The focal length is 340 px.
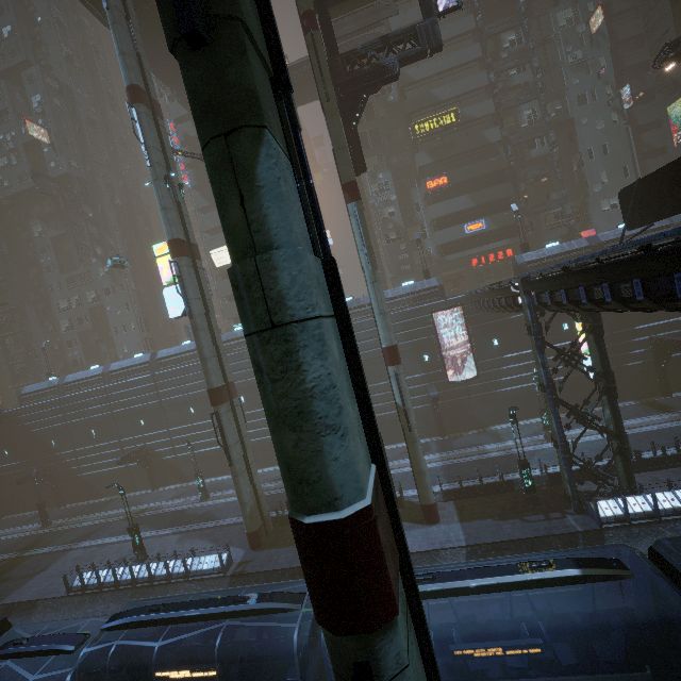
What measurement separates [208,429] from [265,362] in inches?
1396

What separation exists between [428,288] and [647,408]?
62.6 ft

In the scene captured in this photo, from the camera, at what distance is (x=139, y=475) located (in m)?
36.7

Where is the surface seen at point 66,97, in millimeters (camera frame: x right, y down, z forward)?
(-40134, -35614, 49875)

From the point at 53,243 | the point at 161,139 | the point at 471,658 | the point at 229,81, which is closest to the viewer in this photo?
the point at 229,81

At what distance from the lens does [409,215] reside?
41.8 metres

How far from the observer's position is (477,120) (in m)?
37.4

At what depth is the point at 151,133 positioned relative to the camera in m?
19.8

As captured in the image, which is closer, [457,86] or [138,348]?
[457,86]

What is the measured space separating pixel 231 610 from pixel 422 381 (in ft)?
79.1

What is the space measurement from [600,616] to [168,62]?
1906 inches

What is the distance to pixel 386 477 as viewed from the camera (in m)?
4.01

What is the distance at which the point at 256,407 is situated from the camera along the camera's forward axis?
111 ft

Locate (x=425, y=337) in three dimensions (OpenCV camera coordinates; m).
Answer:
(7.56, -0.24, 30.44)

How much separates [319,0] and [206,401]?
3210cm

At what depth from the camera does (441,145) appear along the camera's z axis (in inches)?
1490

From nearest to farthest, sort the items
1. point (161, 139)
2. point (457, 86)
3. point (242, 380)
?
point (161, 139) < point (242, 380) < point (457, 86)

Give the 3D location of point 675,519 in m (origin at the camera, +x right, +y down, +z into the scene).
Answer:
(14.81, 7.94, 15.07)

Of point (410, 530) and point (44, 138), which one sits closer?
point (410, 530)

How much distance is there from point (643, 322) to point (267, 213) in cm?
3536

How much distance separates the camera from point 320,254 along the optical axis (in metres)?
4.24

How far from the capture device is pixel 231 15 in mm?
2947

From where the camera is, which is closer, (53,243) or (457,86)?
(457,86)
